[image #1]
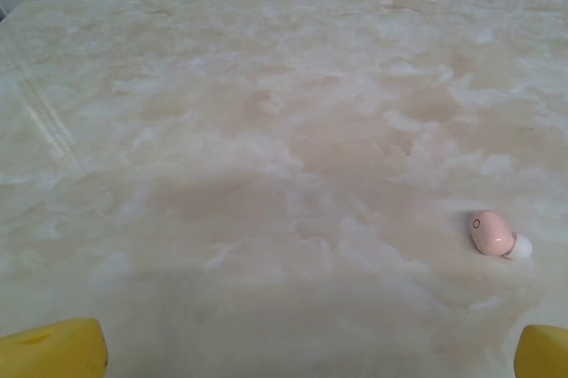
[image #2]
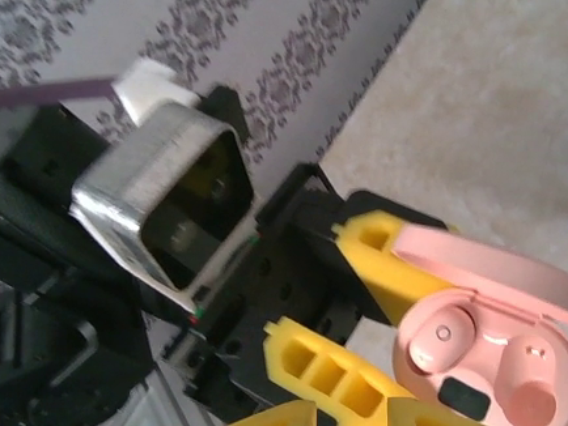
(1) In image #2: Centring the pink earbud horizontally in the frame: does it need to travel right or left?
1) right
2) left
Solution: 2) left
